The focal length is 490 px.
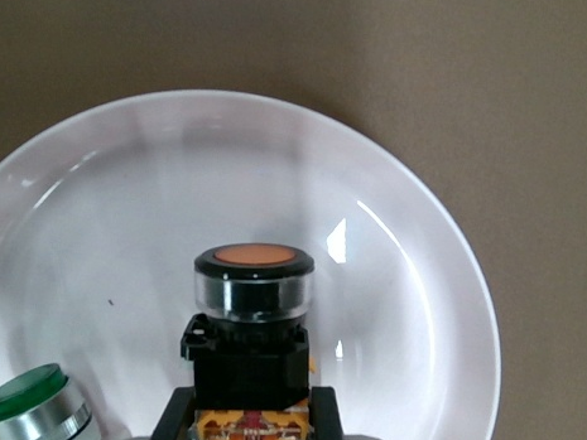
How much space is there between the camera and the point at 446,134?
160 mm

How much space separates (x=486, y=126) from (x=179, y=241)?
0.107 m

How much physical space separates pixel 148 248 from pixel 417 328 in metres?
0.093

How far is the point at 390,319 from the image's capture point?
0.532 ft

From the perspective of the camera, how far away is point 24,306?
0.523ft

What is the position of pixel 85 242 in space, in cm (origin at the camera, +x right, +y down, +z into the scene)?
(-6.8, 0.7, 15.8)

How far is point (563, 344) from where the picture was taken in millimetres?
173

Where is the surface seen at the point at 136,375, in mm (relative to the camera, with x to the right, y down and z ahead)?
(-54, 54, 167)

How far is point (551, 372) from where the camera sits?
17.5 cm

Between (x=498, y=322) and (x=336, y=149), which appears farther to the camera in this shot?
(x=498, y=322)

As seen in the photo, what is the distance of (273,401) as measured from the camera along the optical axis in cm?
13.7

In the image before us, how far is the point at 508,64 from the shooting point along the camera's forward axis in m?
0.157

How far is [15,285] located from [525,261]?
0.562 feet

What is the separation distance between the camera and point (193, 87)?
0.510 feet

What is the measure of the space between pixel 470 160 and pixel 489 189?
1.2 centimetres

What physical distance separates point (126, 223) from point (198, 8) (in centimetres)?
7.1

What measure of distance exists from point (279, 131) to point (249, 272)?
4.5cm

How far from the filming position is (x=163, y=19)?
0.498ft

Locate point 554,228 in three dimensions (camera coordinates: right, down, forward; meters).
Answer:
(0.089, 0.003, 0.166)
